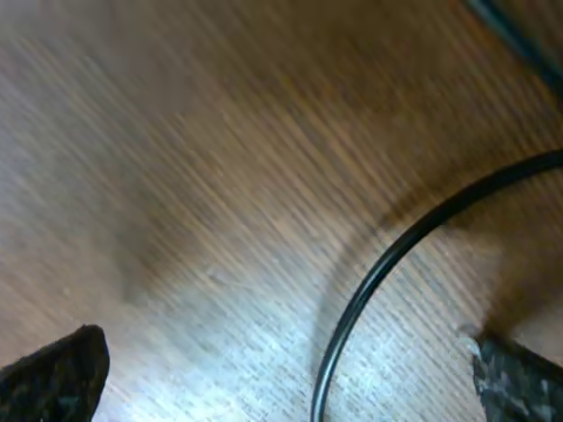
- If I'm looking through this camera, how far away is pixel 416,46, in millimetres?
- Roughly 73 millimetres.
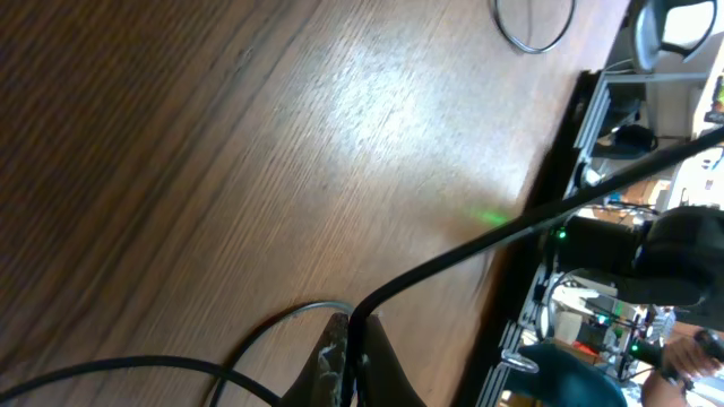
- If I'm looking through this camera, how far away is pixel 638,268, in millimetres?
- Roughly 317 millimetres.
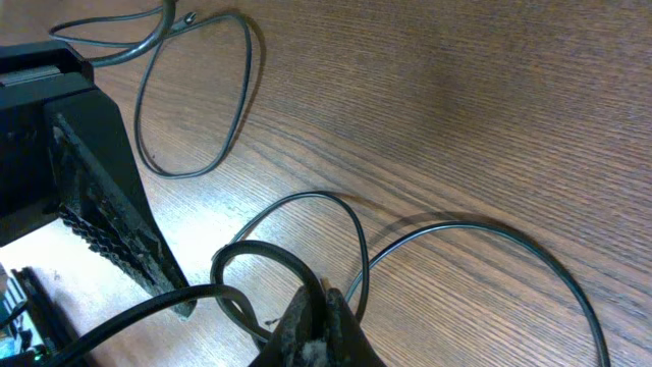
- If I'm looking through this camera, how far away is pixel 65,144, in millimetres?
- Roughly 104 millimetres.
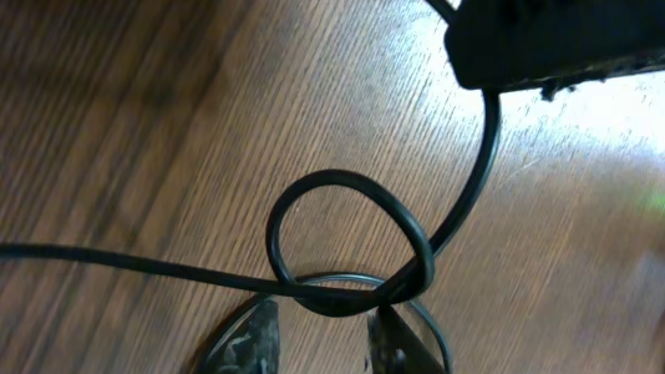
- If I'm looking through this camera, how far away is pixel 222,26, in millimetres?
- Roughly 128 millimetres.
